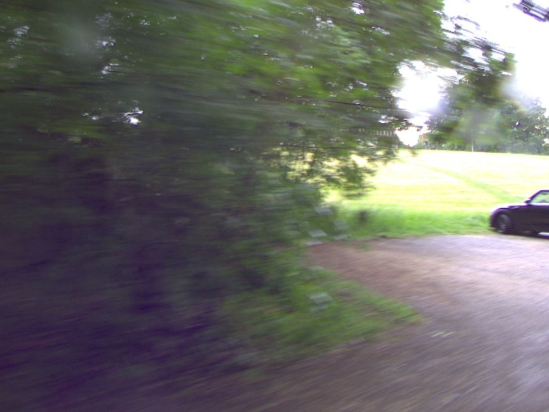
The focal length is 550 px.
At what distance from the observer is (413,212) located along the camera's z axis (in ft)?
62.1

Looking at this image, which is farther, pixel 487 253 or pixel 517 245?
pixel 517 245

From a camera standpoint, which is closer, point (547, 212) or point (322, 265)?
point (322, 265)

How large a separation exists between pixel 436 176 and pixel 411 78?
101 ft

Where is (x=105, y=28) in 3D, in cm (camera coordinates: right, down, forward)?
(-87, -88, 272)

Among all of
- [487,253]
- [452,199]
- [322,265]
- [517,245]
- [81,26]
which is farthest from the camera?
[452,199]

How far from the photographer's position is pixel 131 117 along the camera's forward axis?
6137 mm

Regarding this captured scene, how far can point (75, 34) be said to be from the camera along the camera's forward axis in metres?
2.59

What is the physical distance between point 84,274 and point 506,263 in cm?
795

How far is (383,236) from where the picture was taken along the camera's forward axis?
14966mm

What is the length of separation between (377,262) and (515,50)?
5471mm

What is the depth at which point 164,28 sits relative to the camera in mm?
2575

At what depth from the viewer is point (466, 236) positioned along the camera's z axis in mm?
15600

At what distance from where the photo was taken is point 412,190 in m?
31.9

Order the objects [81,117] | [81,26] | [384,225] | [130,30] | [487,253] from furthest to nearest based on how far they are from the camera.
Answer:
[384,225]
[487,253]
[81,117]
[81,26]
[130,30]

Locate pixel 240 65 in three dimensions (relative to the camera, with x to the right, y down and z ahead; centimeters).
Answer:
(-44, -169, 681)

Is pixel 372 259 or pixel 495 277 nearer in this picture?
pixel 495 277

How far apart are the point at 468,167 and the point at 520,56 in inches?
1763

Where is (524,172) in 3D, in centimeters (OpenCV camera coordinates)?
(1945, -257, 4595)

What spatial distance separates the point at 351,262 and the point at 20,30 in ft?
27.5

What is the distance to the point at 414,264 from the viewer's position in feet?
34.7

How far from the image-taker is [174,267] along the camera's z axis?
741cm

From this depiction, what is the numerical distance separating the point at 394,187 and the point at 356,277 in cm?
2372
